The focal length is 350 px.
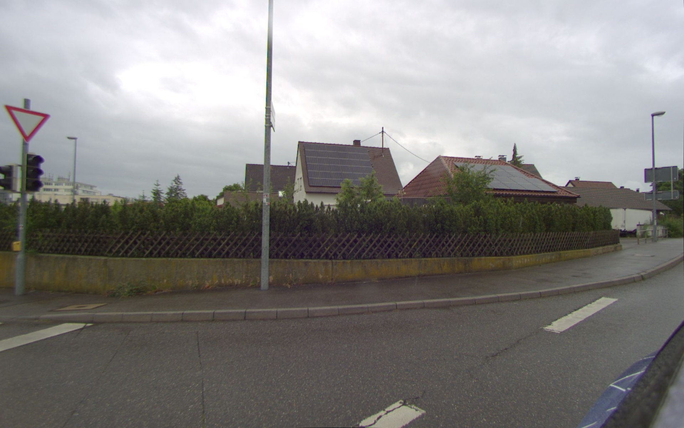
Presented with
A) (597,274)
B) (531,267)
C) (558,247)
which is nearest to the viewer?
(597,274)

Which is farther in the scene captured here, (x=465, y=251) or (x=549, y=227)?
(x=549, y=227)

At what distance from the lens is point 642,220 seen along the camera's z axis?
3033 cm

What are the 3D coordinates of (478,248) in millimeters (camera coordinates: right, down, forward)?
(3704, 973, 9303)

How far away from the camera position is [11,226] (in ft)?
28.6

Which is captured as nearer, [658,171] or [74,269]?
[74,269]

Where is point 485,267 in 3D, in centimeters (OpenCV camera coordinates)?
(378, 141, 901)

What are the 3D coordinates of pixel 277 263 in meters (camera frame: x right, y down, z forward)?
(-1.32, 1.13, 7.76)

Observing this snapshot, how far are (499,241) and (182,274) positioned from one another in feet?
25.7

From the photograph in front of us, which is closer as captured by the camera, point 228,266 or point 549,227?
point 228,266

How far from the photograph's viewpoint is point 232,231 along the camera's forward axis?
7.93 meters

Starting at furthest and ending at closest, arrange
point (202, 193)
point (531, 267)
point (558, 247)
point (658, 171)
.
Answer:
point (202, 193) → point (658, 171) → point (558, 247) → point (531, 267)

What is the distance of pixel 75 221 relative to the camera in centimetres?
854

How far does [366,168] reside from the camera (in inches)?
1311

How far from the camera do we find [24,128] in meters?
7.97

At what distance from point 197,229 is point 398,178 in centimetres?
2717

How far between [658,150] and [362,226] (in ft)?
80.7

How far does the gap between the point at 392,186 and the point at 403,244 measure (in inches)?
955

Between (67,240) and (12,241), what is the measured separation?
1977 millimetres

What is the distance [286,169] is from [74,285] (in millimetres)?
46356

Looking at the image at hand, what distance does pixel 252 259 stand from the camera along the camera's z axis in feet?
25.5

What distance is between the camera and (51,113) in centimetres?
839

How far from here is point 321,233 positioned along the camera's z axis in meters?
8.05
